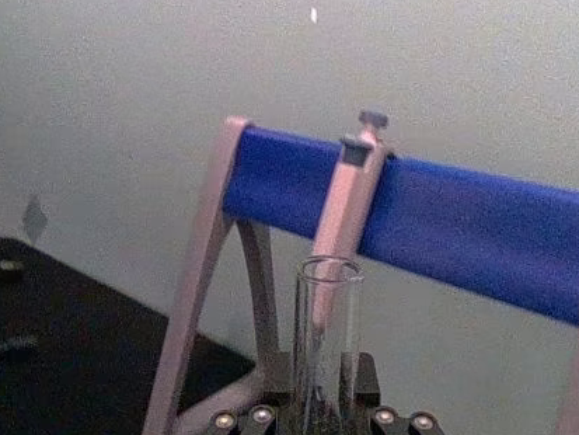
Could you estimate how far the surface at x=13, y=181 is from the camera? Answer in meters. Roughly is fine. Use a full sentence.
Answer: The range from the camera to the surface at x=13, y=181 is 0.86 m.
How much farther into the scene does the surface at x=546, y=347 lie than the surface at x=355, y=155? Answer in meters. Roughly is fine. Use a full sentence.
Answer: Taking the surface at x=355, y=155 as the reference, the surface at x=546, y=347 is farther away by 0.09 m.
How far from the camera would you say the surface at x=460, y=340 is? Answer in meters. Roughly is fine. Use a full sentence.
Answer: In camera coordinates, the surface at x=460, y=340 has a depth of 0.46 m.
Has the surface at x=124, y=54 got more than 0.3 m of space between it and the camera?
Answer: Yes.
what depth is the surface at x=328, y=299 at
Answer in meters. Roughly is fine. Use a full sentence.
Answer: From the viewpoint of this photo, the surface at x=328, y=299 is 0.13 m away.
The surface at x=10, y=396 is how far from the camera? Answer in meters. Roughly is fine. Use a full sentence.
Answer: The range from the camera to the surface at x=10, y=396 is 0.50 m.
